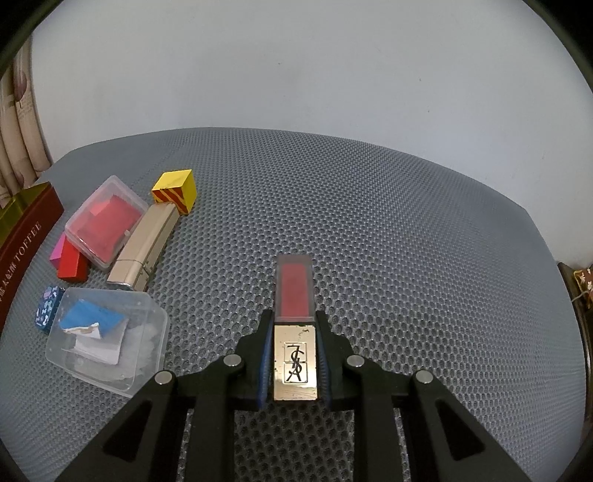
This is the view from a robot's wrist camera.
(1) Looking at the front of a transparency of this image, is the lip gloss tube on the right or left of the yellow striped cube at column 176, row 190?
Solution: right
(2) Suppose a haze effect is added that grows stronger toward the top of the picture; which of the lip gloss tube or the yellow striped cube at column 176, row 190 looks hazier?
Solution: the yellow striped cube
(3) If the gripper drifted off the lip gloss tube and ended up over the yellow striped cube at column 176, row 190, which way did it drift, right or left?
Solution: left
